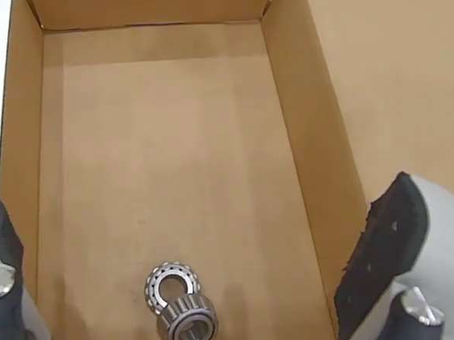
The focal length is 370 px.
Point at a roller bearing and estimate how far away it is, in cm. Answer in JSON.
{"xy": [189, 324], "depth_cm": 22.2}
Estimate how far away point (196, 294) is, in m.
0.23
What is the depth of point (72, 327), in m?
0.24
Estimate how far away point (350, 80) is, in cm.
24.3
